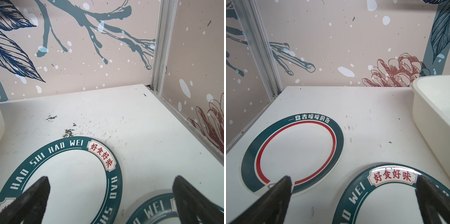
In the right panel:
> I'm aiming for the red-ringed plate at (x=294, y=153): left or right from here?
left
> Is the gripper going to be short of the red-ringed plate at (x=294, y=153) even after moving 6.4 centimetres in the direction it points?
Yes
